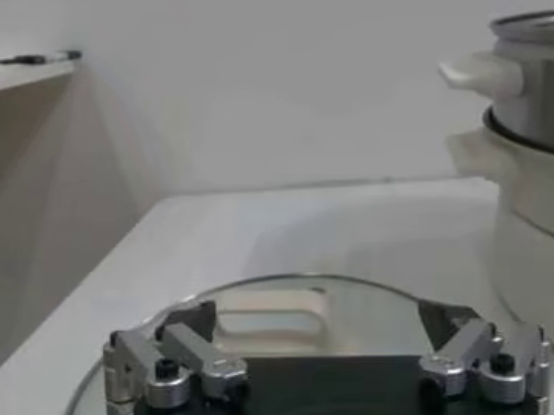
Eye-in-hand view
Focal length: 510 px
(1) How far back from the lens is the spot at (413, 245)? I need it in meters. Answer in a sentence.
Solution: In this image, the depth of the spot at (413, 245) is roughly 0.518 meters.
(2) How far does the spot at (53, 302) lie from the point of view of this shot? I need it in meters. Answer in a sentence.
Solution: In camera coordinates, the spot at (53, 302) has a depth of 0.846 meters.
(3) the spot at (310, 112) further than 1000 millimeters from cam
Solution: nope
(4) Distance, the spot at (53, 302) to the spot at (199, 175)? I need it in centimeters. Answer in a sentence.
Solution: The actual distance between the spot at (53, 302) and the spot at (199, 175) is close to 34.3 centimeters.
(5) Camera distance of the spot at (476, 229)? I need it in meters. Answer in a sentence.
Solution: The range from the camera to the spot at (476, 229) is 0.534 meters.
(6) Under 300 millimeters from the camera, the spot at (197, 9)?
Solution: nope
